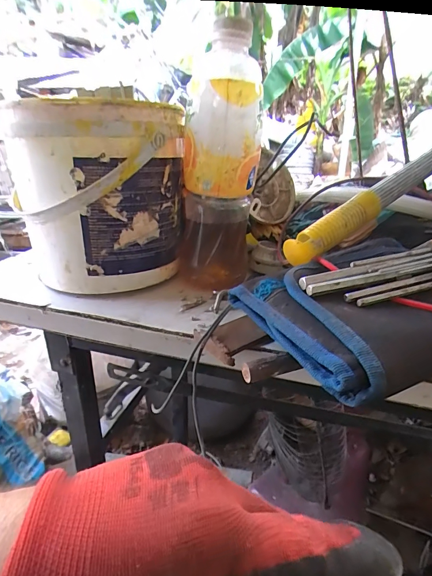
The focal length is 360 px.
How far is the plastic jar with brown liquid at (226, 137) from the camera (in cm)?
40.0
